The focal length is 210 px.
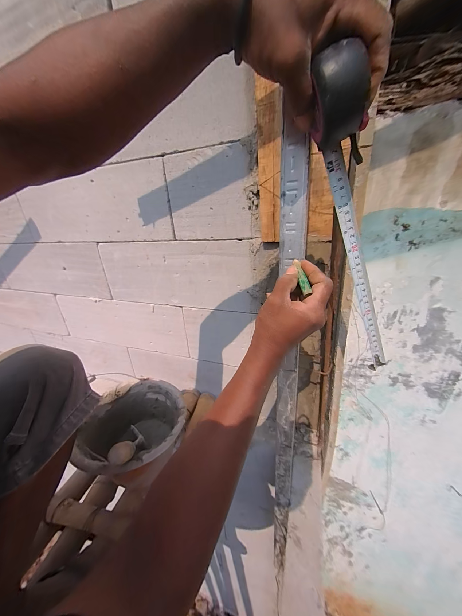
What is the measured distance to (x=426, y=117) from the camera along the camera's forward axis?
15.91 inches

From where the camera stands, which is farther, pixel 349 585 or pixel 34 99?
pixel 349 585

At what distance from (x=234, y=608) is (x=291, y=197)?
2.48 metres

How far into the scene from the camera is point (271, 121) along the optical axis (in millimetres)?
403

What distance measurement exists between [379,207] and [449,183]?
0.390 feet

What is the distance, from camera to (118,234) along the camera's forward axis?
0.66m

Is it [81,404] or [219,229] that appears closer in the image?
[81,404]

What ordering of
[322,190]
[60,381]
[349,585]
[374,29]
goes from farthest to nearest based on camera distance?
[349,585], [322,190], [60,381], [374,29]

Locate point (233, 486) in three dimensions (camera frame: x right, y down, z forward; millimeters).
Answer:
(3, 187, 223)

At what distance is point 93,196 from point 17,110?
0.55 meters

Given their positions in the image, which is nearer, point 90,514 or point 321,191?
point 321,191

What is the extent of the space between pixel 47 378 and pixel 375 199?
70.7 centimetres

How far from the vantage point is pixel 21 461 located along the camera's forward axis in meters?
0.29

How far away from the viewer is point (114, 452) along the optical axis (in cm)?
36.3

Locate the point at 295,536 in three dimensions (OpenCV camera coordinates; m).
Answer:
(0.143, 0.508, 0.474)

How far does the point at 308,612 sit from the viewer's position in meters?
0.38

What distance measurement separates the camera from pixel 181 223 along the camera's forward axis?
1.880ft

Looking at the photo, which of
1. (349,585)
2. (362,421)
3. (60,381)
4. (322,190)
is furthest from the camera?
(349,585)

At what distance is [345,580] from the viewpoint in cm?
117.8

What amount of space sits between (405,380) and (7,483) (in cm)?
87.0

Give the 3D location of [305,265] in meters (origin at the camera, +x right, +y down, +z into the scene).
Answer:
(0.095, -0.055, 0.274)

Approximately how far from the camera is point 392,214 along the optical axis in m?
0.48
